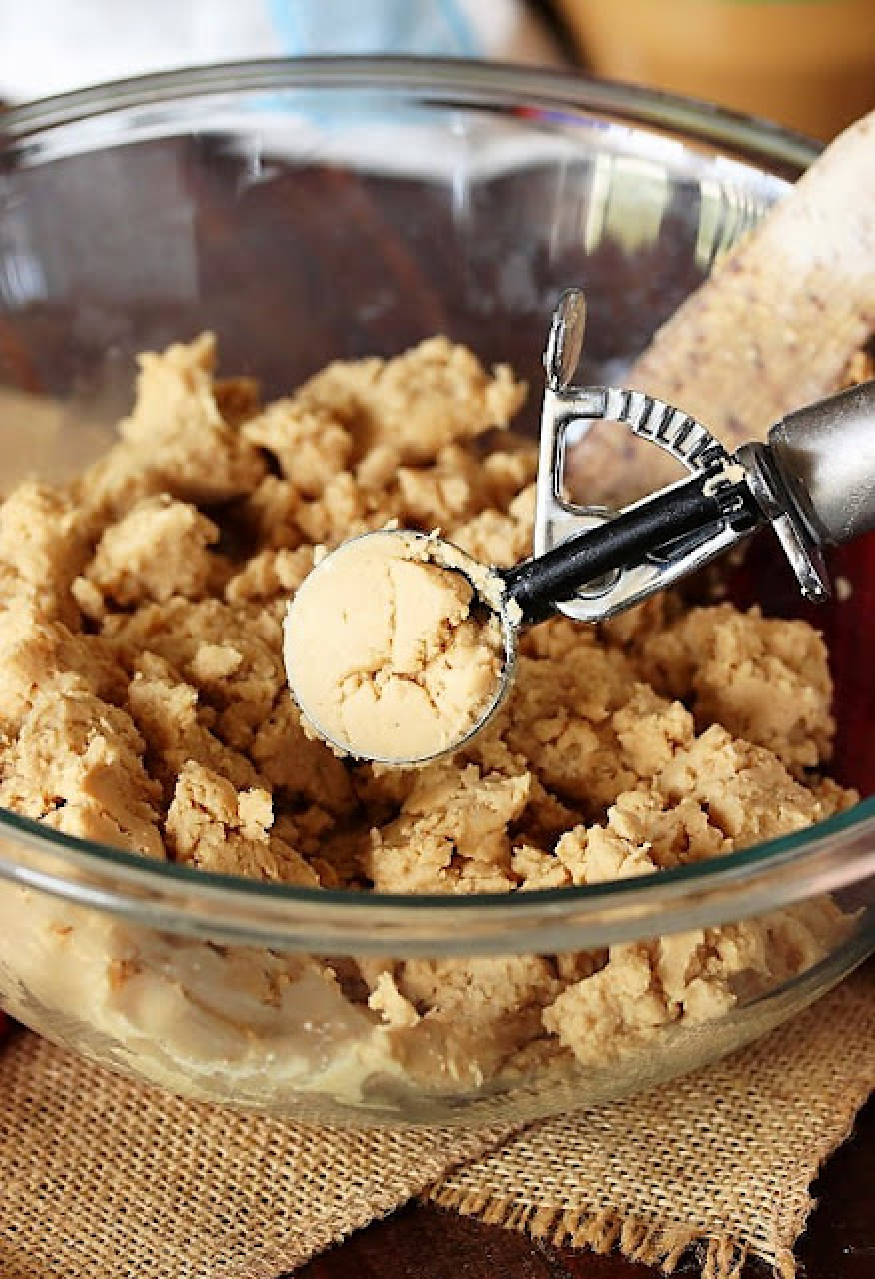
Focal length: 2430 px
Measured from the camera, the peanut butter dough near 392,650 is 41.1 cm away.
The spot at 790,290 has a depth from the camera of 47.6 cm.
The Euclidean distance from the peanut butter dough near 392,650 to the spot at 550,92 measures 17.1 cm.
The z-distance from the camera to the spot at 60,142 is 52.3 cm.
